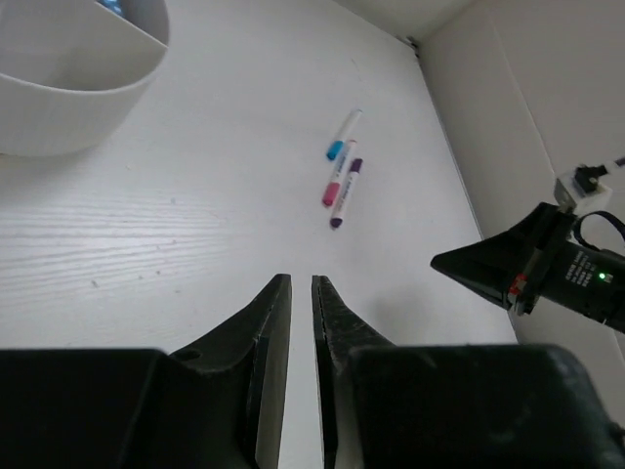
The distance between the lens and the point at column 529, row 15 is 28.1 inches.
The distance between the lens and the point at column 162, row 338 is 10.6 inches.
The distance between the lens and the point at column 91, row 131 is 9.1 inches.
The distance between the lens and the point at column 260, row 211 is 14.6 inches.
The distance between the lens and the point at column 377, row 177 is 21.3 inches.
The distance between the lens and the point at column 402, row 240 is 21.1 inches.
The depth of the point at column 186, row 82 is 14.0 inches.
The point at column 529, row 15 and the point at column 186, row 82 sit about 27.3 inches from each other.
